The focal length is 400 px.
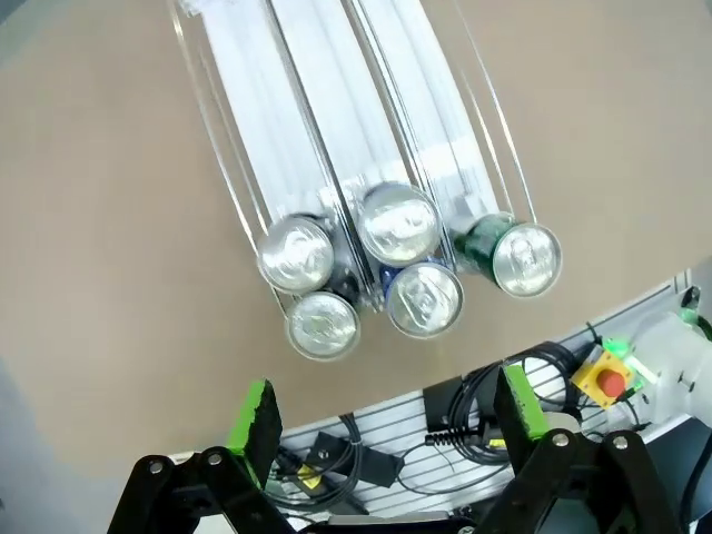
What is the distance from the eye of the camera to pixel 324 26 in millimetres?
347

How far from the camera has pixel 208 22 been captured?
34.2cm

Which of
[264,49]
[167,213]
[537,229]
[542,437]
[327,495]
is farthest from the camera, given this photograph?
[327,495]

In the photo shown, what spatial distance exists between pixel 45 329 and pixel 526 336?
0.60 metres

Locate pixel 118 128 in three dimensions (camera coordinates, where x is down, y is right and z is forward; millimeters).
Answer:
(-158, -260, 370)

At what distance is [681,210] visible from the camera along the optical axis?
388mm

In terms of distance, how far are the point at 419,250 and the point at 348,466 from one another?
0.48m

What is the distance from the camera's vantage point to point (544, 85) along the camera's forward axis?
14.26 inches

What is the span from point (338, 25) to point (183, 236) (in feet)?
0.88

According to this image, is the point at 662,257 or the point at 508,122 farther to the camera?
the point at 662,257

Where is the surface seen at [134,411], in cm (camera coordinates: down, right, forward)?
(17.8, -28.4, 44.3)

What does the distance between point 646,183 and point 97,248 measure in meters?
0.65

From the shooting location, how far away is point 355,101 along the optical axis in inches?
14.28

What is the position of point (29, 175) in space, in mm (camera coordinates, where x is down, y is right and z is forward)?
(-122, -411, 378)

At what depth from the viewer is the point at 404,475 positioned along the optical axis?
624 millimetres

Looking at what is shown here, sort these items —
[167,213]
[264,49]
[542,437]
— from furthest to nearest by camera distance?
[167,213] → [264,49] → [542,437]

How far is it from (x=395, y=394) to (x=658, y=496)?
1.223ft

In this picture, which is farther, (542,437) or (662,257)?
(662,257)

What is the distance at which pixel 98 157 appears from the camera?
37.6 cm

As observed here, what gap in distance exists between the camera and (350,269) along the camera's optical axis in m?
0.39

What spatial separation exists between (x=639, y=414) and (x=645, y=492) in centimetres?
68.4

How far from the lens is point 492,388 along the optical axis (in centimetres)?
57.9

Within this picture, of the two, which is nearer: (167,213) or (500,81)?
(500,81)
